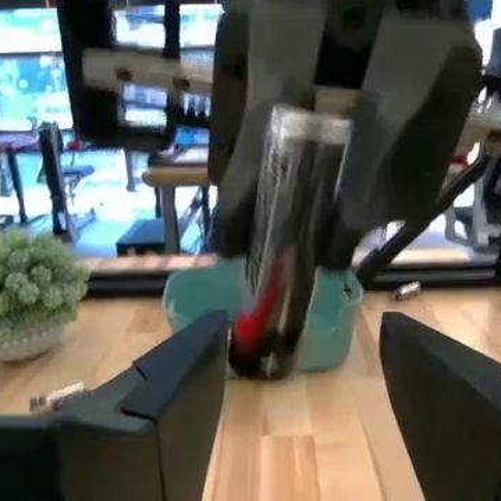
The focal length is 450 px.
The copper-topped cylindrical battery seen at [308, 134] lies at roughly 7 cm from the camera.
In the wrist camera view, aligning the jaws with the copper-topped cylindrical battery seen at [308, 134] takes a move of 0 cm left and 5 cm up.
